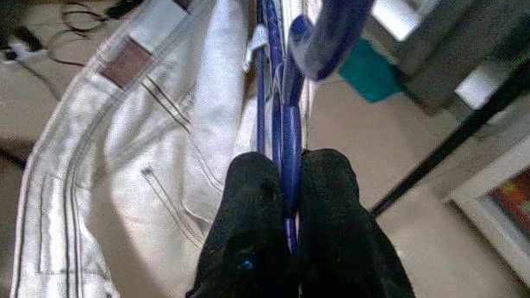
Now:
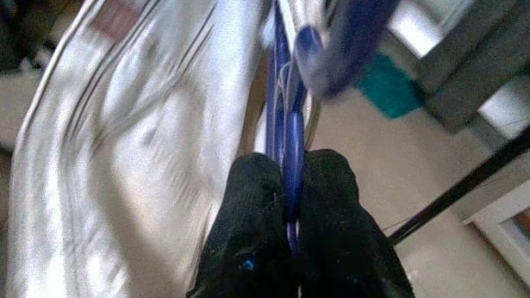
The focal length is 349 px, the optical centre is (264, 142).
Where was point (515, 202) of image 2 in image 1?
[491, 178]
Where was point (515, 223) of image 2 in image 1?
[492, 199]
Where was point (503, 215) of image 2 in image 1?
[480, 192]
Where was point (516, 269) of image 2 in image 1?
[493, 242]
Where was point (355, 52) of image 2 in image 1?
on the gripper
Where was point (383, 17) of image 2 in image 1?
on the gripper
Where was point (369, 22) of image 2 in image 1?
on the gripper
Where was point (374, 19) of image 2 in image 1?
on the gripper
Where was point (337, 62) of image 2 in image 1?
on the gripper
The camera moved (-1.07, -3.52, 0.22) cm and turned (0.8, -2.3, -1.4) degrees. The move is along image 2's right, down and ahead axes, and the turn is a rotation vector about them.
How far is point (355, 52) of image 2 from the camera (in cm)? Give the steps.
Same point in image 1: it moves with the camera, so can't triangulate
Depth by eye ≈ 6.2 cm
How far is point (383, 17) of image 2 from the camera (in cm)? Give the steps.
Same point in image 1: it moves with the camera, so can't triangulate
Depth by eye ≈ 5.8 cm
